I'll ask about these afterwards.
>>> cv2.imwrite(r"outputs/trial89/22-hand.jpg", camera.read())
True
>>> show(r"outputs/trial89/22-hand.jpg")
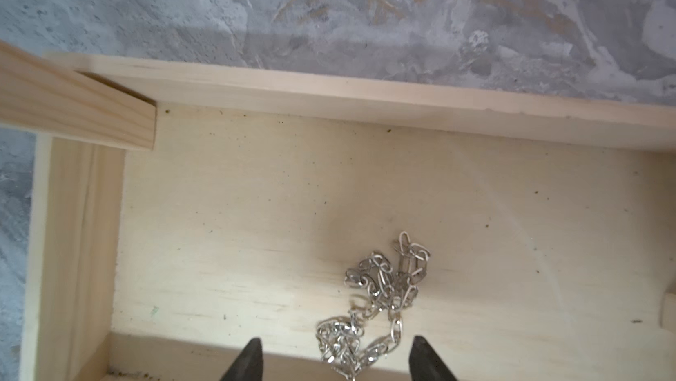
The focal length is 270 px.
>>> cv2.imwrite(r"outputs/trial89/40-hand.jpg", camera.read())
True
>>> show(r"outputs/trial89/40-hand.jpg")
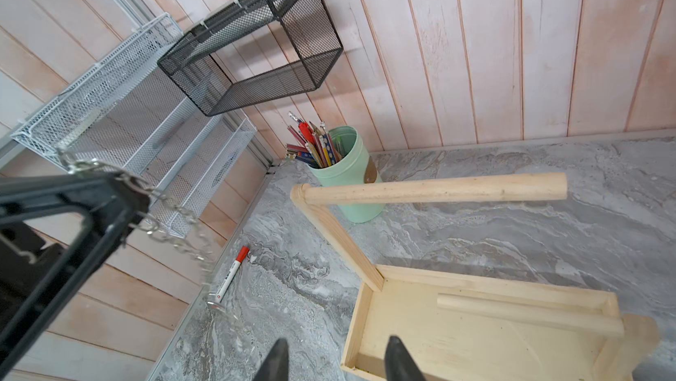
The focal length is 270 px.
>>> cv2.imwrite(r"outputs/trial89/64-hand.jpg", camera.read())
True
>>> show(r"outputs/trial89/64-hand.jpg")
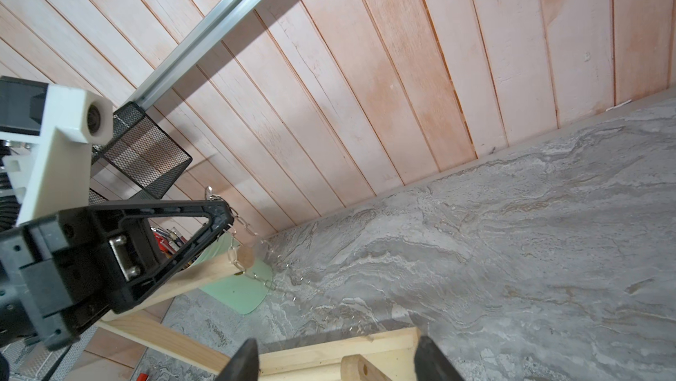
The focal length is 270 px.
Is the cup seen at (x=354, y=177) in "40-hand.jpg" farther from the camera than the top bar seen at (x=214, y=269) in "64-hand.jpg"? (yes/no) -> yes
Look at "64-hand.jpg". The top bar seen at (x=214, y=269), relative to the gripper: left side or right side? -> left
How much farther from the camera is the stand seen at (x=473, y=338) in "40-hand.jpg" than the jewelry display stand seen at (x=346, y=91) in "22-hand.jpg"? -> 26.0 centimeters
